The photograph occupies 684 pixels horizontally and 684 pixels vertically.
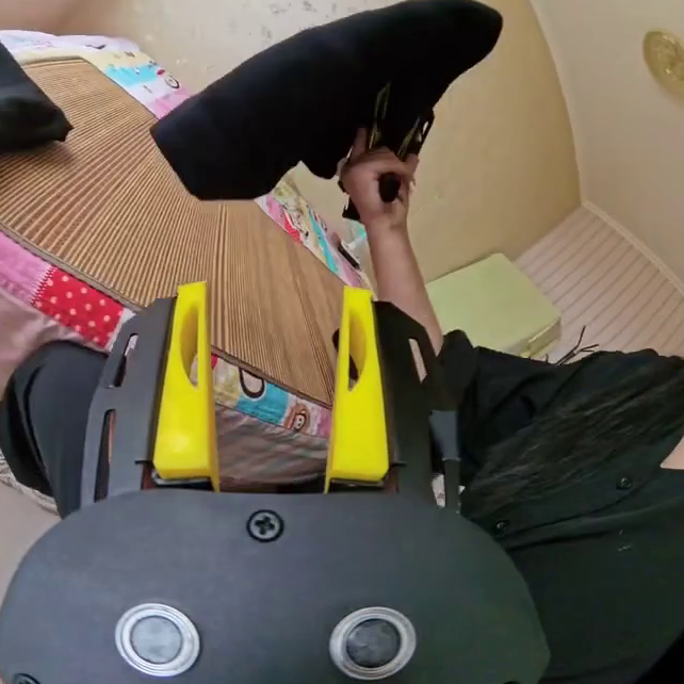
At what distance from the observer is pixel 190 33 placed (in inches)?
37.51

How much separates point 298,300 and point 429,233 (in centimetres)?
201.6

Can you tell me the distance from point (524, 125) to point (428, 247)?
145.5 centimetres

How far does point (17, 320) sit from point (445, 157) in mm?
2628

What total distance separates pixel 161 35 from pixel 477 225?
2.948 m

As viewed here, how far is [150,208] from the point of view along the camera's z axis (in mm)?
510

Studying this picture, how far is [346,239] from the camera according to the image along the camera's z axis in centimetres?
232.6

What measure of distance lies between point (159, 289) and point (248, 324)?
22.7 centimetres

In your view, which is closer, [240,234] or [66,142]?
[66,142]

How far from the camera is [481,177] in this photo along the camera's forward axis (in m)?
2.243

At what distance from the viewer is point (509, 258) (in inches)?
118.44

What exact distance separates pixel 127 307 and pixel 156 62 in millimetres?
1851

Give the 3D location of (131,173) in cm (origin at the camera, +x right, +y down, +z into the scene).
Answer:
(-48.0, -38.3, 50.3)

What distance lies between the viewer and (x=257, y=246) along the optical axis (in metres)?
0.912

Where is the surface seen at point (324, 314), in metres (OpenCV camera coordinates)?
(-0.064, -0.098, 1.100)

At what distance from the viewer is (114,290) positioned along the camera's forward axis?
34.5cm

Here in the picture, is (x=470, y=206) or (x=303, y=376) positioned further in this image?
(x=470, y=206)

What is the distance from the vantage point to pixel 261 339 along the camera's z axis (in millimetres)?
645

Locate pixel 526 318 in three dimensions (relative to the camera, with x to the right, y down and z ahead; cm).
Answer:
(167.5, -15.1, 248.6)

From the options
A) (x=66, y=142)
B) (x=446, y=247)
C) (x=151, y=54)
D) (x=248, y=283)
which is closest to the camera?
(x=66, y=142)

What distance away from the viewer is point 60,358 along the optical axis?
27.3cm

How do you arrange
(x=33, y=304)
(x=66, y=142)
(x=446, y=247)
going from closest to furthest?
(x=33, y=304)
(x=66, y=142)
(x=446, y=247)

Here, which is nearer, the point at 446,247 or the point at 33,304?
the point at 33,304
